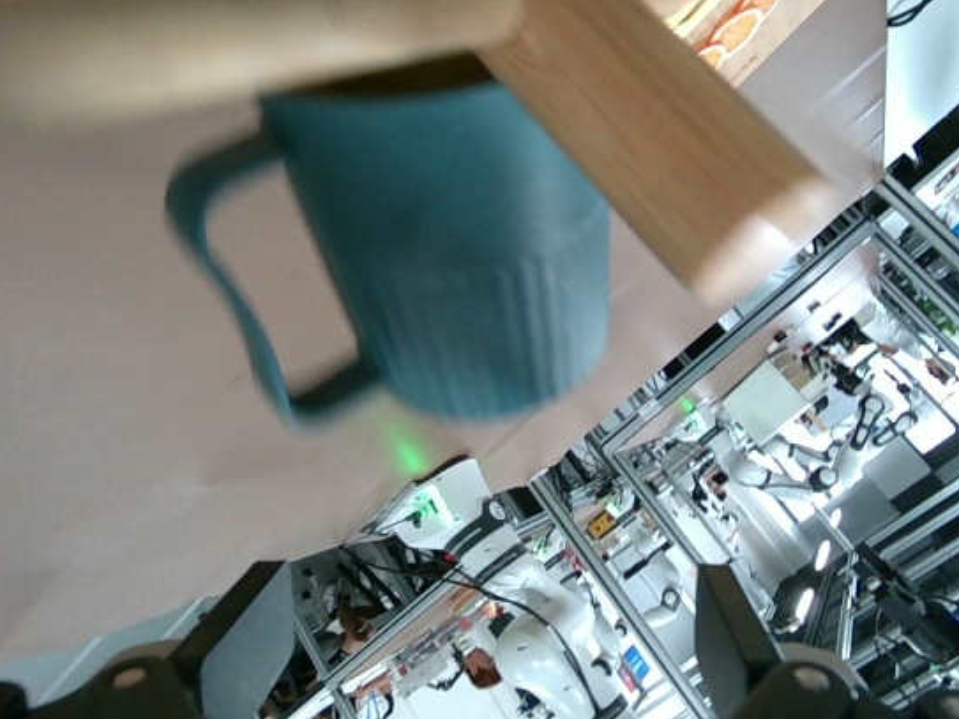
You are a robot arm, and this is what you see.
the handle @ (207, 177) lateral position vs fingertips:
left by 6.1 cm
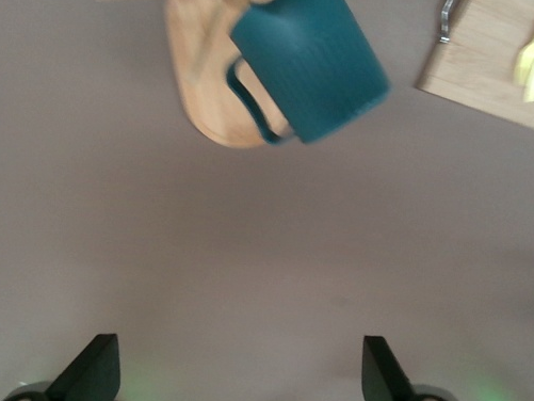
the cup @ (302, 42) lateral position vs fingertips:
right by 3.3 cm
